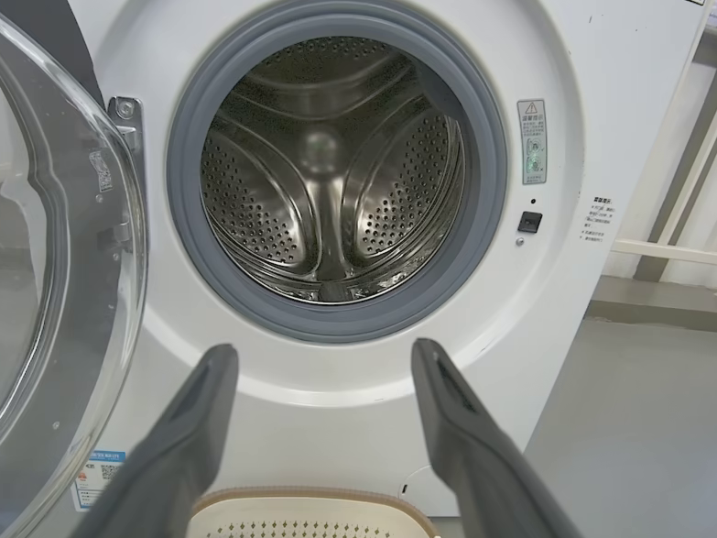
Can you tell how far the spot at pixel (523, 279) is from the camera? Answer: Estimated at 0.496 m.
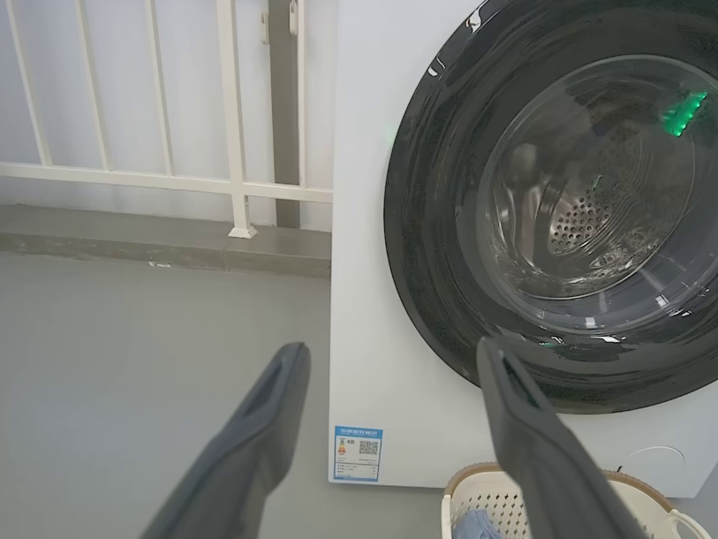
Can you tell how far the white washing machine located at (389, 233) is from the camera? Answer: Estimated at 0.427 m.
